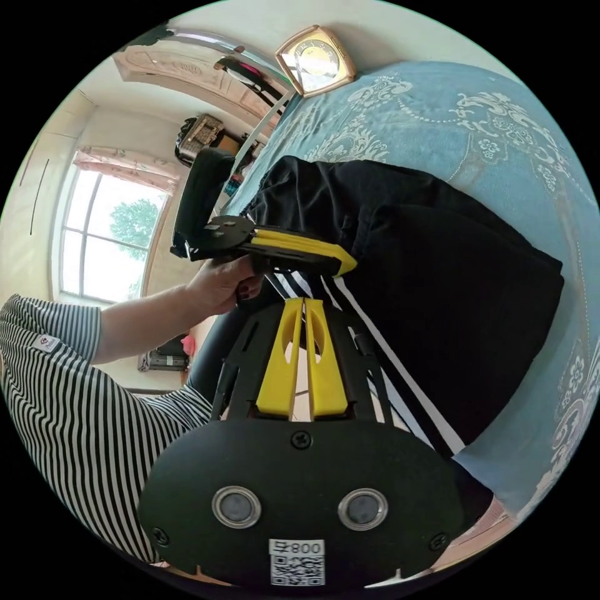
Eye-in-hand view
What distance separates the point at x=387, y=273 from the camera? In millimeters, please.
Answer:
164 mm
Camera distance of the point at x=264, y=300? In millimeters, please.
Answer:
321 mm
Taking the point at x=324, y=190 as the reference, how far behind it is the point at x=285, y=219 in depth? In millimeters, please.
Answer:
56 mm
The point at x=164, y=363: less than 2000 mm from camera?
Answer:
no
Need depth of the point at x=325, y=171 from the camera. In millimeters, please.
Answer:
232 mm
Give the depth of the point at x=392, y=242 relative to the camera. In millimeters, please.
Answer:
162 mm
What is the direct line distance between the point at x=285, y=219 and the point at x=164, y=363? In millimeters, please.
Answer:
3397 mm
